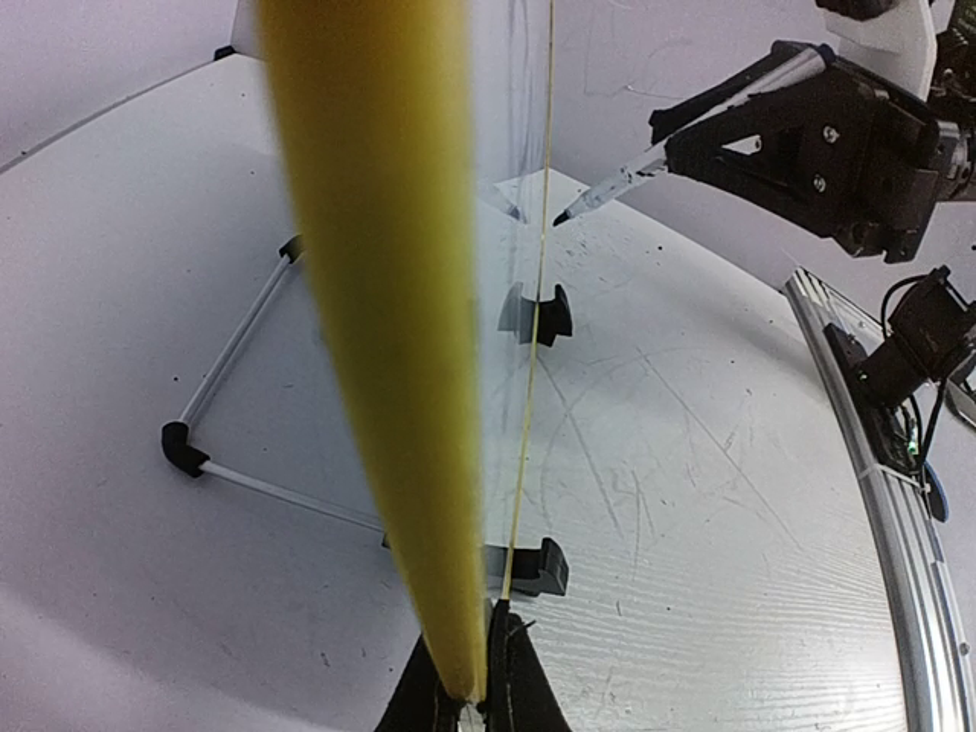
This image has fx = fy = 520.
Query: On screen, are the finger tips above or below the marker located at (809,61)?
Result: Below
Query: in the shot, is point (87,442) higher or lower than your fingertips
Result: Higher
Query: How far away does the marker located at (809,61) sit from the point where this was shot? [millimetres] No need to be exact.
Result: 143 mm
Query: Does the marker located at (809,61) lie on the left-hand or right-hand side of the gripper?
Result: Right
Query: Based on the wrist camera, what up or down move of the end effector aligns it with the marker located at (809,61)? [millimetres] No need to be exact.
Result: 124 mm up
